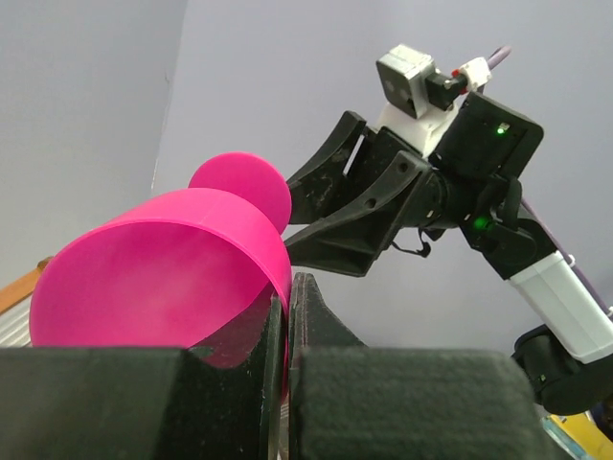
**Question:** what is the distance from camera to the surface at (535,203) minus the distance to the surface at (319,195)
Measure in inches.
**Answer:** 16.8 inches.

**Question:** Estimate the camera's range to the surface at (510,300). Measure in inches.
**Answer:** 31.6 inches.

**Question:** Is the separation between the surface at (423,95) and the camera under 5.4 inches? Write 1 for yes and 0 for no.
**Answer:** 0

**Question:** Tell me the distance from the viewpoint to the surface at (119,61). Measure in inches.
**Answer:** 24.2 inches.

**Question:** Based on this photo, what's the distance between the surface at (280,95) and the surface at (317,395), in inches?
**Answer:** 30.0 inches.

